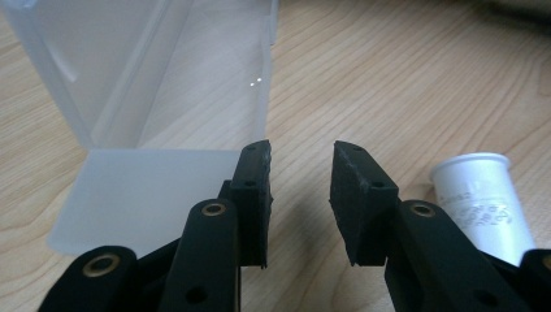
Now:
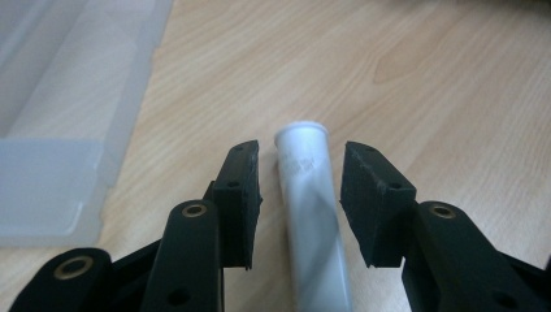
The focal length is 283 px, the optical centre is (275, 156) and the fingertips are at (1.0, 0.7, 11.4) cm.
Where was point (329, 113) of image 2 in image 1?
[484, 135]
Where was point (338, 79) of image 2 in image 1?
[489, 90]
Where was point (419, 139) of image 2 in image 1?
out of view
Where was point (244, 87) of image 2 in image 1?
[371, 101]
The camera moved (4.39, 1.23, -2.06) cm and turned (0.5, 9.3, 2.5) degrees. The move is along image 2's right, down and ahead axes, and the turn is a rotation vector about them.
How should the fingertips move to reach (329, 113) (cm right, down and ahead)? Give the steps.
Match in image 1: (484, 135)
Lens distortion: small
With the camera's turn undone = (484, 135) rotated by (-0.5, -9.3, -2.5) degrees = (419, 132)
Disparity in x = 419 - 329 = 90 px
Pixels from centre = 419 - 275 = 144 px
Depth = (focal length * move right - pixels from centre * move ahead) / disparity = (283 * 4.39 - 144 * (-2.06)) / 90 = (1242.37 - (-296.64)) / 90 = 1539.01 / 90 = 17.1 cm
Right of the camera = (x - centre x) * depth / focal length = (329 - 275) * 17.1 / 283 = 3.3 cm
Down from the camera = (y - centre y) * depth / focal length = (113 - 156) * 17.1 / 283 = -2.6 cm
Offset = (right, down, depth) - fingertips = (3.3, -2.6, 17.1) - (1.0, 0.7, 11.4) = (2.3, -3.3, 5.7) cm
Between the fingers? no
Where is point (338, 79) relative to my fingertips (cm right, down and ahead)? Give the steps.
Match in image 1: (489, 90)
Lens distortion: small
With the camera's turn undone = (489, 90) rotated by (-0.5, -9.3, -2.5) degrees = (421, 91)
Disparity in x = 421 - 338 = 83 px
Pixels from centre = 421 - 275 = 146 px
Depth = (focal length * move right - pixels from centre * move ahead) / disparity = (283 * 4.39 - 146 * (-2.06)) / 83 = (1242.37 - (-300.76)) / 83 = 1543.13 / 83 = 18.6 cm
Right of the camera = (x - centre x) * depth / focal length = (338 - 275) * 18.6 / 283 = 4.1 cm
Down from the camera = (y - centre y) * depth / focal length = (79 - 156) * 18.6 / 283 = -5.1 cm
Offset = (right, down, depth) - fingertips = (4.1, -5.1, 18.6) - (1.0, 0.7, 11.4) = (3.1, -5.8, 7.2) cm
Between the fingers? no
